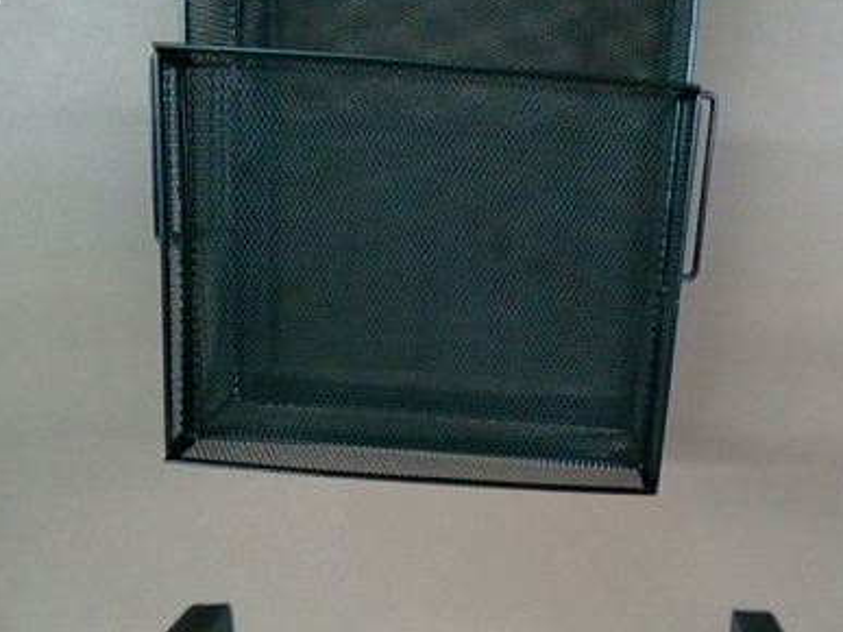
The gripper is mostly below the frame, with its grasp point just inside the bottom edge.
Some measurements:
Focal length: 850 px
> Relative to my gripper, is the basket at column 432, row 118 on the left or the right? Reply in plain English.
For alignment with the basket, the direction of travel is left.
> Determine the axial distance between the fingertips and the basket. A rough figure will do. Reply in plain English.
Looking down the gripper's axis, the fingertips are behind the basket by 38 cm.
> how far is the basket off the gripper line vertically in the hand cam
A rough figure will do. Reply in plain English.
In the gripper's frame, the basket sits relative to its pointing line, up or down, at 14 cm up.
